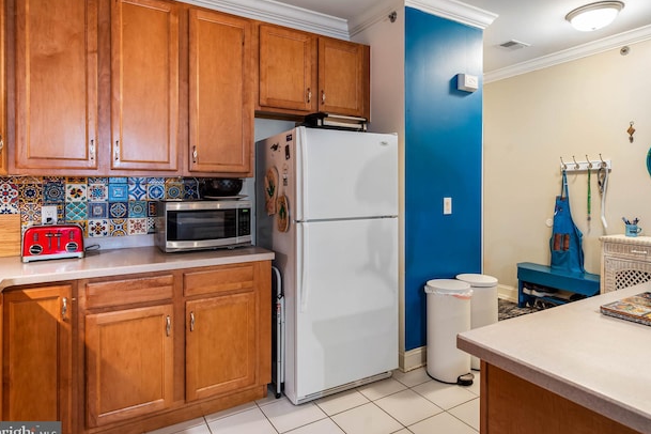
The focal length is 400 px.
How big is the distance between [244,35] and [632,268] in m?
3.52

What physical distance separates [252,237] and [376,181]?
1062 millimetres

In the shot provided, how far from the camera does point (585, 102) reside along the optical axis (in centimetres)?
386

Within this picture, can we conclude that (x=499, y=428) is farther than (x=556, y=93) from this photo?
No

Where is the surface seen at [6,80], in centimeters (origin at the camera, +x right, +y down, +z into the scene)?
(-161, -69, 205)

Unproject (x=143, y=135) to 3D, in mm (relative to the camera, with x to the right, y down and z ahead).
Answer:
(-1060, -478, 2360)

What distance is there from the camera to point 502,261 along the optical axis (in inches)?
182

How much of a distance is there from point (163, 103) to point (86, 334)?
4.38 ft

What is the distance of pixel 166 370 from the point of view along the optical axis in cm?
219

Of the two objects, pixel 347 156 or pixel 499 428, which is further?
pixel 347 156

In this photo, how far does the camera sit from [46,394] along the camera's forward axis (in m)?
1.92

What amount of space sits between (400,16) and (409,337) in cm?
230

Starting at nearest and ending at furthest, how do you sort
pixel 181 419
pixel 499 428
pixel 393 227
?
pixel 499 428 < pixel 181 419 < pixel 393 227

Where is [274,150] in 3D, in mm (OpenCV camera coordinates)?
(-337, -439, 2646)

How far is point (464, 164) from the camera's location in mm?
3168

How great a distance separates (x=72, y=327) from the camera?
1970mm

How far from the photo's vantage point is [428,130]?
2961mm

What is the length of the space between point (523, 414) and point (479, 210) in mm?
2402

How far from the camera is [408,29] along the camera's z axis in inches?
112

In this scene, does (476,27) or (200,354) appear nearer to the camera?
(200,354)

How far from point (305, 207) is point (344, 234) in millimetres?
328

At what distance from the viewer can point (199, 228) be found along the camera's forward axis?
8.10 ft

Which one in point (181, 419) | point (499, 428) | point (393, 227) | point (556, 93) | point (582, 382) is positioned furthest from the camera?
point (556, 93)
